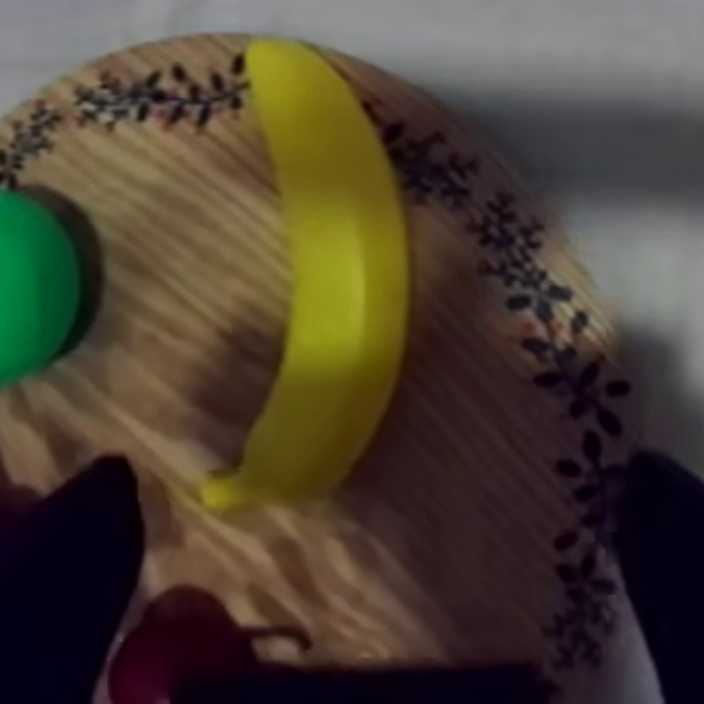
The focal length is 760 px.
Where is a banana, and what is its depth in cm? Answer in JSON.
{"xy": [340, 201], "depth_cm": 19.5}
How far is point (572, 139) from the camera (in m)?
0.229
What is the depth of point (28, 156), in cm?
25.0
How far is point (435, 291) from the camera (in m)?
0.226
